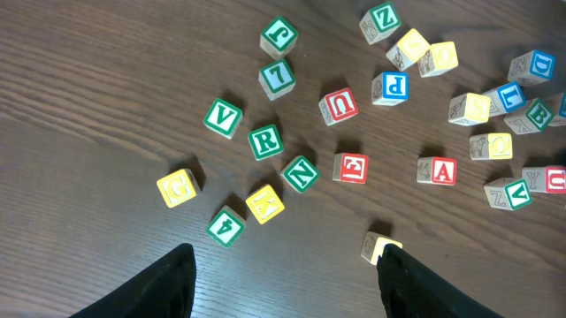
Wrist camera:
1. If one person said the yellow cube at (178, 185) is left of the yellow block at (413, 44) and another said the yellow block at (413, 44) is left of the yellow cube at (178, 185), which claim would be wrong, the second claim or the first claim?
the second claim
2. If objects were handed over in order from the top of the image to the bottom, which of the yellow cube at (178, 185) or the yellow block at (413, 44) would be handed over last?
the yellow cube
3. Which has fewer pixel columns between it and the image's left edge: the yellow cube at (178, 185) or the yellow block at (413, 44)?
the yellow cube
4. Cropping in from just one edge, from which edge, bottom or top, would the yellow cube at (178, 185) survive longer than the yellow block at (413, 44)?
top
